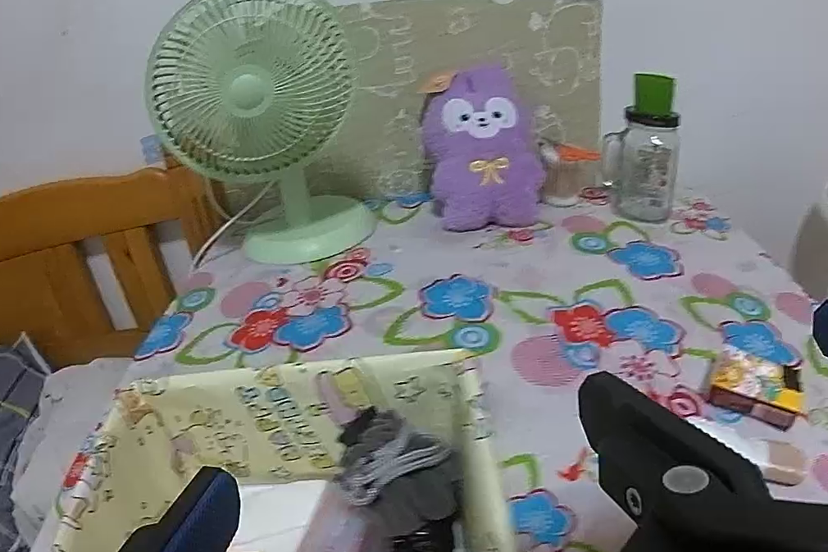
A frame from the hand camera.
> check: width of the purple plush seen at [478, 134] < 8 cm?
no
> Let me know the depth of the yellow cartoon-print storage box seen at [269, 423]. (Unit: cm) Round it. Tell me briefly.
Its depth is about 26 cm.
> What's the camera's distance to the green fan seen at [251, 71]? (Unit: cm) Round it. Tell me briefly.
40 cm or so.
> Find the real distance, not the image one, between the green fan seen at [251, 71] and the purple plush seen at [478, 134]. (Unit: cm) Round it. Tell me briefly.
Around 28 cm, point to point.
